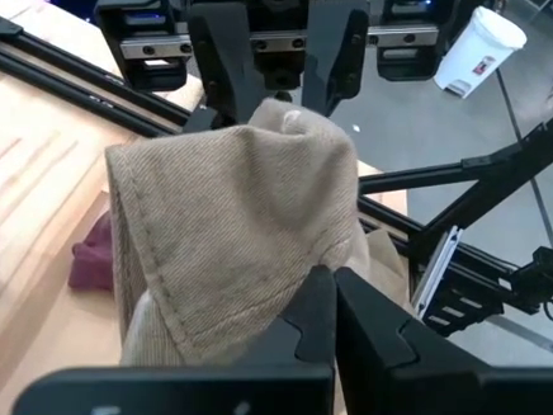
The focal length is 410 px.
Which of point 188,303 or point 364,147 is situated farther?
point 364,147

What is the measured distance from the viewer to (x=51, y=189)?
1.655 ft

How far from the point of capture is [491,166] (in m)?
0.54

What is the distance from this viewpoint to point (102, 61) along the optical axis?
0.66 m

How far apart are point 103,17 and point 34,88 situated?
45.6 cm

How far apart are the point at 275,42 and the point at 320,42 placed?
0.04m

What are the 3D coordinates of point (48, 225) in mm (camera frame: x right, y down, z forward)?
(-258, 20, 477)

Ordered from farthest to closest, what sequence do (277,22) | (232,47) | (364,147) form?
(364,147)
(277,22)
(232,47)

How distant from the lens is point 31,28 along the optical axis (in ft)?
2.10

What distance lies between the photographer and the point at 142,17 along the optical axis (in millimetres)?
213

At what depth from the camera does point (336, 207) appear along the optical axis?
0.13 m

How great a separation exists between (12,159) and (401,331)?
0.56 meters

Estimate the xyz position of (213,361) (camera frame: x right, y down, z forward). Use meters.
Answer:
(-0.019, 0.047, 0.126)

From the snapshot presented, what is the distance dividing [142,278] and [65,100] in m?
0.56

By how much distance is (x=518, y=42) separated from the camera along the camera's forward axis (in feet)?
10.17

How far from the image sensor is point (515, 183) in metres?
0.54

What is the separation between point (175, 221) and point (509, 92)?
4643 millimetres

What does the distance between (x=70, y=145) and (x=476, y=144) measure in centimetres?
321.7

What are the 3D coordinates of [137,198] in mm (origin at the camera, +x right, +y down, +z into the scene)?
(-39, -2, 119)

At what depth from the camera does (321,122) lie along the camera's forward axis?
0.458 feet

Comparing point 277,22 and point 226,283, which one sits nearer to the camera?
point 226,283

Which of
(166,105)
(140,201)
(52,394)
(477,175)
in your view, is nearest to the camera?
(52,394)

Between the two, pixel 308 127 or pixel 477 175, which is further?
pixel 477 175
